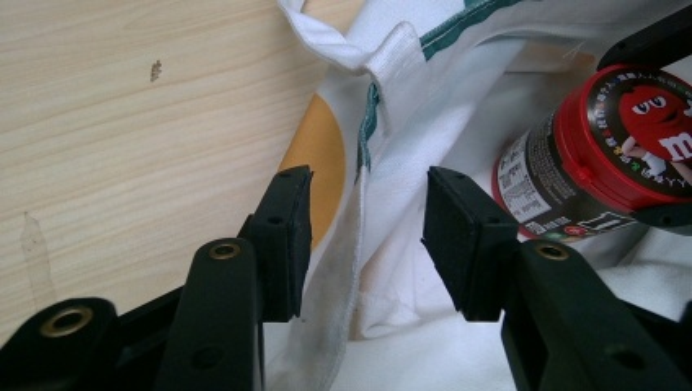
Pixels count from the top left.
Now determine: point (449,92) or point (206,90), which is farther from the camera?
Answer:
point (206,90)
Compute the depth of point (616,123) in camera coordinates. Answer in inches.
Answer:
5.4 in
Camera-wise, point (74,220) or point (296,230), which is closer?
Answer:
point (296,230)
